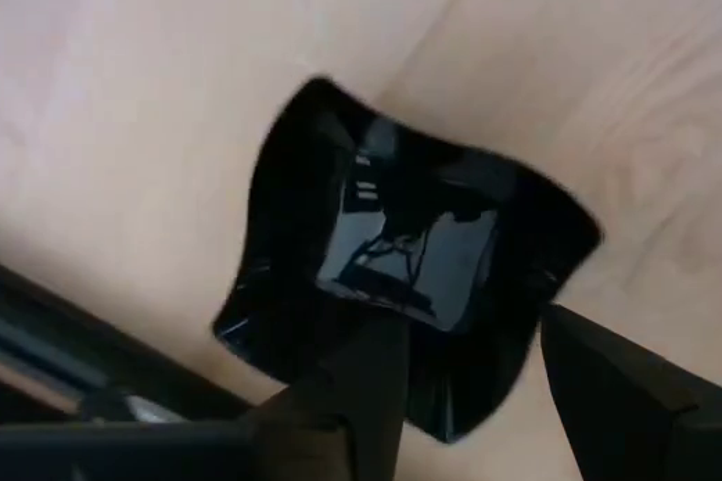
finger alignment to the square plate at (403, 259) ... left 2 centimeters / up 0 centimeters
